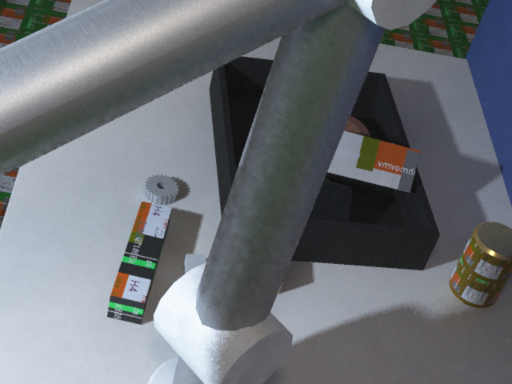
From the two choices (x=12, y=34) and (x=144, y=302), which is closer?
(x=144, y=302)

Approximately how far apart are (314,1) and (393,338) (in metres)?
0.68

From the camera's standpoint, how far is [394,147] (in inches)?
53.48

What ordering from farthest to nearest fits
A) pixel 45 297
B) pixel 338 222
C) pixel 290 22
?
pixel 338 222, pixel 45 297, pixel 290 22

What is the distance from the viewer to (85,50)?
2.046 feet

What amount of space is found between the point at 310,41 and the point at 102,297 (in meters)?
0.58

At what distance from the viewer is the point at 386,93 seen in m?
1.56

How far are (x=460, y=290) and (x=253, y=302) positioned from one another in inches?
19.73

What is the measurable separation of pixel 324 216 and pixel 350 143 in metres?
0.11

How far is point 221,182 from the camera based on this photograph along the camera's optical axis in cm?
138.4

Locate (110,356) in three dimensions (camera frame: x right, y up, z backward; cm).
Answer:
(-18.0, -20.3, -112.8)

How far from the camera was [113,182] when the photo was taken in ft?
4.48

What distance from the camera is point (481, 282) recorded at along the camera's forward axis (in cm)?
128.5

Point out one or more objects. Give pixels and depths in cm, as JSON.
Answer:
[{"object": "can", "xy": [483, 266], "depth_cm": 126.9}, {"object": "box", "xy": [139, 263], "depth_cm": 119.5}]

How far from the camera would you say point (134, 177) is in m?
1.38

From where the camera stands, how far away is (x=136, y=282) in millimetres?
1171

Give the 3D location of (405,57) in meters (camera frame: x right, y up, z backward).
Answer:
(0.295, 0.266, -1.809)

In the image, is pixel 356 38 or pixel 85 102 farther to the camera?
pixel 356 38
